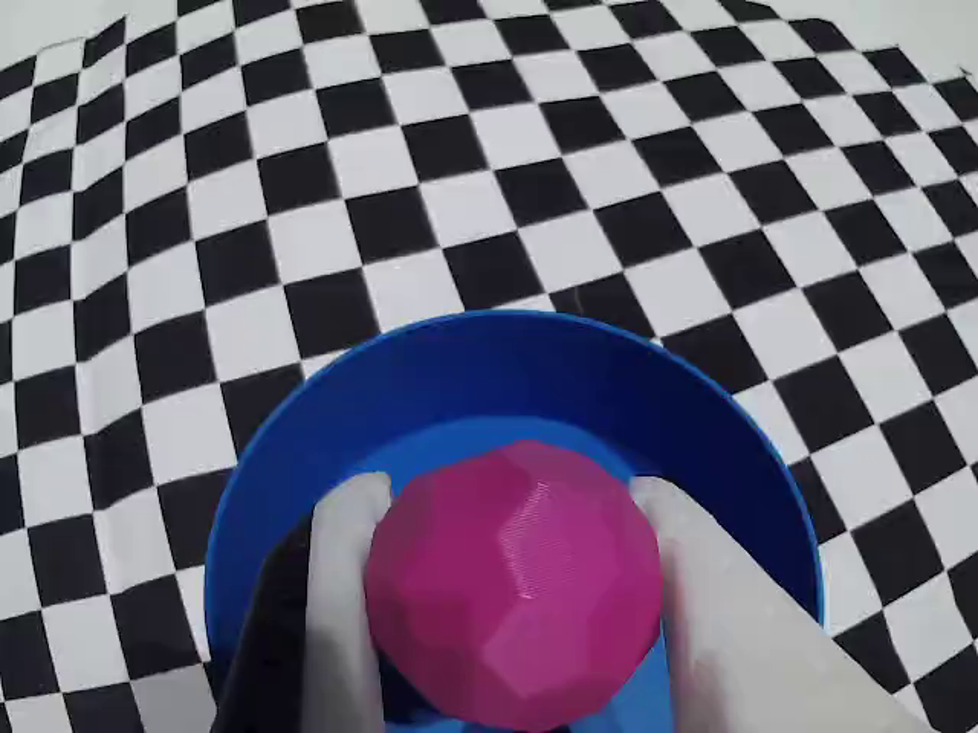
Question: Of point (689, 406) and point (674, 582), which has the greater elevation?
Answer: point (674, 582)

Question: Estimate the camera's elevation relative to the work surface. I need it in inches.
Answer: 6.5

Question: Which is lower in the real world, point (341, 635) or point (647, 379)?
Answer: point (647, 379)

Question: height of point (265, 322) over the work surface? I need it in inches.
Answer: 0.0

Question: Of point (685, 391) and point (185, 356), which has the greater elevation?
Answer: point (685, 391)

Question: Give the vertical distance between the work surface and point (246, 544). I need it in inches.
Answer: 1.1

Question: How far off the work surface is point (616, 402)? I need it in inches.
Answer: 0.7

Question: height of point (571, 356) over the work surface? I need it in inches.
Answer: 1.1

